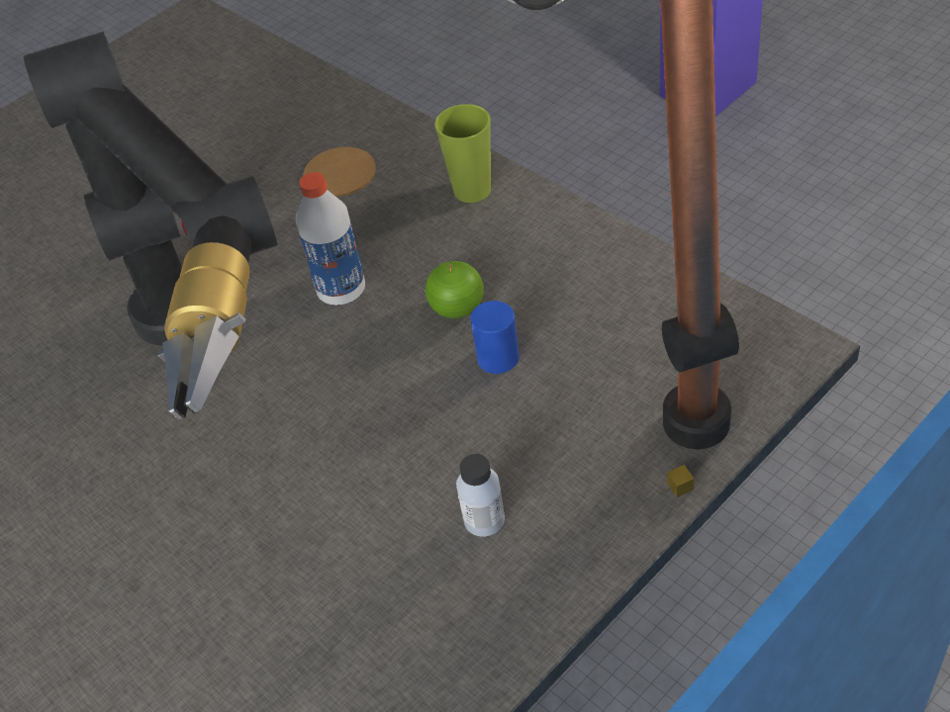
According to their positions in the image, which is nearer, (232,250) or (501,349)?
(232,250)

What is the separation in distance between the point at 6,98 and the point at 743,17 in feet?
5.958

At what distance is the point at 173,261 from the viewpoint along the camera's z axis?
4.855ft

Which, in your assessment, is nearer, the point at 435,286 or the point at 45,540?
the point at 45,540

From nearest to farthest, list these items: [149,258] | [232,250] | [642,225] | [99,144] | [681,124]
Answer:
[681,124] < [232,250] < [99,144] < [149,258] < [642,225]

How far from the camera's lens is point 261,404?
4.772ft

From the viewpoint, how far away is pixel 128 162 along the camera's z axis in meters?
1.314

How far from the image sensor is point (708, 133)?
108.5cm

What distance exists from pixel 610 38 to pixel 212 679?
2.195 metres

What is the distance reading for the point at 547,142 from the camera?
9.209ft

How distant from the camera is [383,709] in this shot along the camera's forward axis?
3.899 feet

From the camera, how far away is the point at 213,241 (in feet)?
4.149

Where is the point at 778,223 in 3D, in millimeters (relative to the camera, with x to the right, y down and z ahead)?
(621, -270, 2560)

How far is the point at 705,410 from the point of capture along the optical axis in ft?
4.323

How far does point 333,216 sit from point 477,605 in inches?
19.30

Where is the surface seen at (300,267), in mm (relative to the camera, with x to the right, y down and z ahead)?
(-223, -113, 1599)

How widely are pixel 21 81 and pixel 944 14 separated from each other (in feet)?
7.482

